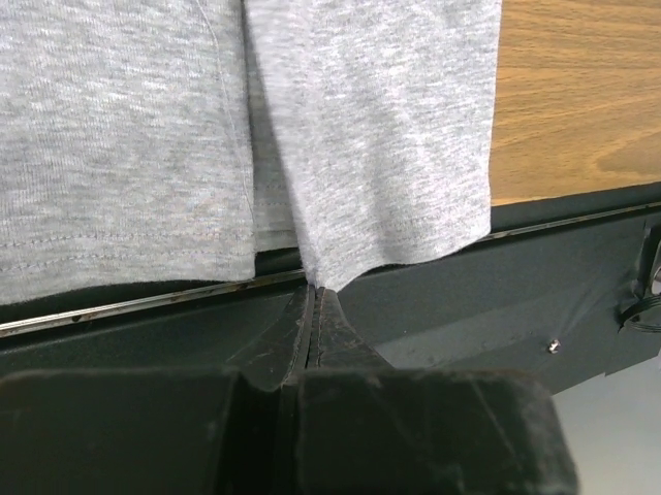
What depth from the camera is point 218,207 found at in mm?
142

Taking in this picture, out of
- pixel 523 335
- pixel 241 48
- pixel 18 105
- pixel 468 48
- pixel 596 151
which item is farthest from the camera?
pixel 523 335

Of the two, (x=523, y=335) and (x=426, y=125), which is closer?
(x=426, y=125)

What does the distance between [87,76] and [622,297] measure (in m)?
0.33

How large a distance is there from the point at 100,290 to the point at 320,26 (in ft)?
0.39

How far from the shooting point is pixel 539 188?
8.30 inches

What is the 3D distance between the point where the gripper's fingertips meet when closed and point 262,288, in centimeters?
2.9

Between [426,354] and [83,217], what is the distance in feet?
0.55

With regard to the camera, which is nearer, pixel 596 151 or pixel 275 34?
pixel 275 34

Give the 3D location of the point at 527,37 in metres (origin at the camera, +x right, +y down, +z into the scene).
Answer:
(0.086, -0.095, 0.176)

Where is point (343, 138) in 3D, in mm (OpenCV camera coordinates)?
(4, -44, 155)

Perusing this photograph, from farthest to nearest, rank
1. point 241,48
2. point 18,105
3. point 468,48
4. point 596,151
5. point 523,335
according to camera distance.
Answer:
point 523,335 → point 596,151 → point 468,48 → point 241,48 → point 18,105

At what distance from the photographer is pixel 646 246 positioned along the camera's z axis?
0.897 ft

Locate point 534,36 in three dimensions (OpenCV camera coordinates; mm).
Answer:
(90, -97, 178)

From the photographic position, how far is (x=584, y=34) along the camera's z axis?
0.621 ft

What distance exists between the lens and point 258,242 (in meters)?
0.16

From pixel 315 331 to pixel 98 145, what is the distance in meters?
0.09

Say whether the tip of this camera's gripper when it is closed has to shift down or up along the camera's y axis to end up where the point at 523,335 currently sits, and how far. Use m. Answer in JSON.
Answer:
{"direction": "down", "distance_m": 0.034}

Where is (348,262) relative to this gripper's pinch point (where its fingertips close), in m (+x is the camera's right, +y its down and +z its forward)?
(0.012, -0.012, 0.020)

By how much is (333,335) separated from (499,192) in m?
0.14

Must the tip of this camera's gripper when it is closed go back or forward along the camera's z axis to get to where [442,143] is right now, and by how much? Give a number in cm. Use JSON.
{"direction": "forward", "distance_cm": 1.9}

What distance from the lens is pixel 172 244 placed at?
0.452ft

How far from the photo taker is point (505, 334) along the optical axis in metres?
0.24

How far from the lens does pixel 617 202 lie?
0.821 feet

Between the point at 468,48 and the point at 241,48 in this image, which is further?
the point at 468,48

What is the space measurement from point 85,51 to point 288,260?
0.10 m

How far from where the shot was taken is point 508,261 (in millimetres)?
220
